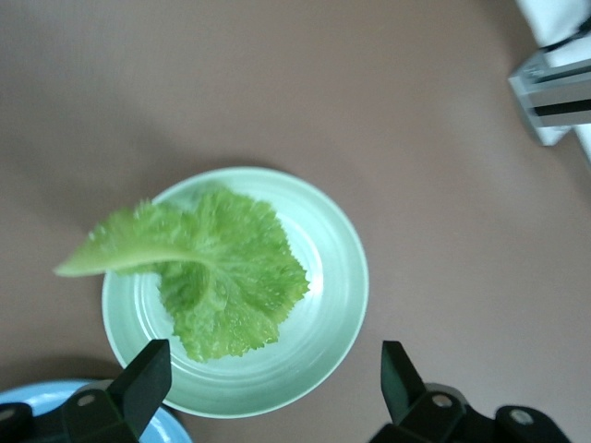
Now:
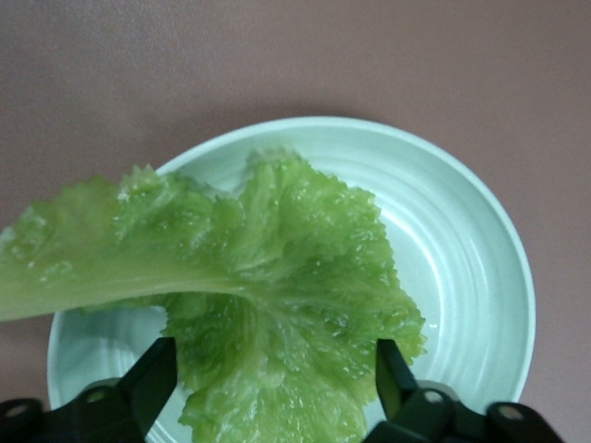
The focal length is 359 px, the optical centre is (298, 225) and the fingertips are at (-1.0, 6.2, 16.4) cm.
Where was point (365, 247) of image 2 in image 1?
[269, 233]
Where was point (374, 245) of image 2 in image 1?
[274, 232]
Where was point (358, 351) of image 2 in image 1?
[273, 293]
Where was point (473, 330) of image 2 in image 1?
[335, 275]
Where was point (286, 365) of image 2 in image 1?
[228, 299]
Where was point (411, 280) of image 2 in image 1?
[299, 250]
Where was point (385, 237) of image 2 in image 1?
[280, 227]
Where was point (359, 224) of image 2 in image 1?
[264, 221]
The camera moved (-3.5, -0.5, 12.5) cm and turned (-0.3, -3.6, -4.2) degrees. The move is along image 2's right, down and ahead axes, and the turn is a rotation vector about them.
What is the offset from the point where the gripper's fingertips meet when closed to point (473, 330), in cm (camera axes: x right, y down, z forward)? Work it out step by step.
In image 1: (335, 275)
Lens distortion: small
With the camera's turn undone = (335, 275) rotated by (0.3, 3.6, 4.2) degrees = (354, 277)
Disparity in x = 354 - 473 = -119 px
Pixels from centre = 354 - 298 = 56 px
Depth = (focal length * move right - pixels from centre * move ahead) / disparity = (359 * (-3.5) - 56 * 12.5) / (-119) = (-1256.5 - 700) / (-119) = -1956.5 / (-119) = 16.4 cm
Right of the camera = (x - centre x) * depth / focal length = (473 - 298) * 16.4 / 359 = 8.0 cm
Down from the camera = (y - centre y) * depth / focal length = (330 - 225) * 16.4 / 359 = 4.8 cm
From the fingertips = (right, down, depth) - fingertips = (8.0, 4.8, 16.4) - (-1.0, 6.2, 16.4) = (9.0, -1.4, 0.0) cm
Between the fingers? no
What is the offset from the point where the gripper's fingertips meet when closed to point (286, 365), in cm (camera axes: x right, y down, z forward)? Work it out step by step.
In image 1: (228, 299)
Lens distortion: small
With the camera's turn undone = (228, 299) rotated by (0.3, 3.6, 4.2) degrees = (246, 292)
Disparity in y = 292 - 365 = -73 px
Pixels from centre = 292 - 225 = 67 px
Depth = (focal length * move down - pixels from centre * move ahead) / disparity = (359 * (-0.5) - 67 * 12.5) / (-73) = (-179.5 - 837.5) / (-73) = -1017 / (-73) = 13.9 cm
Right of the camera = (x - centre x) * depth / focal length = (286 - 298) * 13.9 / 359 = -0.5 cm
Down from the camera = (y - centre y) * depth / focal length = (365 - 225) * 13.9 / 359 = 5.4 cm
From the fingertips = (right, down, depth) - fingertips = (-0.5, 5.4, 13.9) - (-1.0, 6.2, 16.4) = (0.5, -0.8, -2.5) cm
Between the fingers? yes
